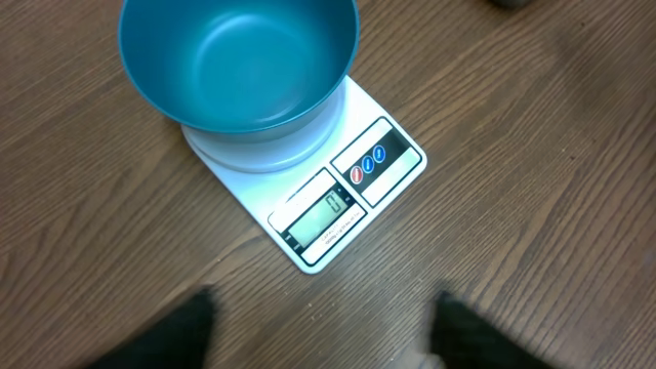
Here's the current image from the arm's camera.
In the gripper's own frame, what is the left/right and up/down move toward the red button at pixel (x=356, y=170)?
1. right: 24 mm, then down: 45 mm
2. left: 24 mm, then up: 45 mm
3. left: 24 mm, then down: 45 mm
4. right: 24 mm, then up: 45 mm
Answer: 1. right: 24 mm, then down: 45 mm
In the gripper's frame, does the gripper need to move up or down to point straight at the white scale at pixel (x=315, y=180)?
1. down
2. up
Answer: 1. down
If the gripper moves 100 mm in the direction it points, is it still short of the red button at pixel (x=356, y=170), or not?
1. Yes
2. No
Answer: 1. Yes
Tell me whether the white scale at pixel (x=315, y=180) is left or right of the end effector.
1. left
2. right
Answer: 1. left
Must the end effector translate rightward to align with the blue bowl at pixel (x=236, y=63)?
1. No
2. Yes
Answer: 1. No
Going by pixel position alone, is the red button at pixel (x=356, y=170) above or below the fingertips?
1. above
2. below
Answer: 1. above
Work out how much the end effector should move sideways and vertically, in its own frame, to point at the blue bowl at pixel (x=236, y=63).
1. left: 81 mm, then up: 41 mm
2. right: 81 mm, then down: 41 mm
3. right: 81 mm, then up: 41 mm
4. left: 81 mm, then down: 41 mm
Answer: 1. left: 81 mm, then up: 41 mm
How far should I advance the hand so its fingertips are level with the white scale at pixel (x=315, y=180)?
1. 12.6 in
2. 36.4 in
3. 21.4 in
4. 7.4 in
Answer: 4. 7.4 in
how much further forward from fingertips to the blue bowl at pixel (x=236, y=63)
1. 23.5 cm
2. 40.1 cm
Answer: 1. 23.5 cm
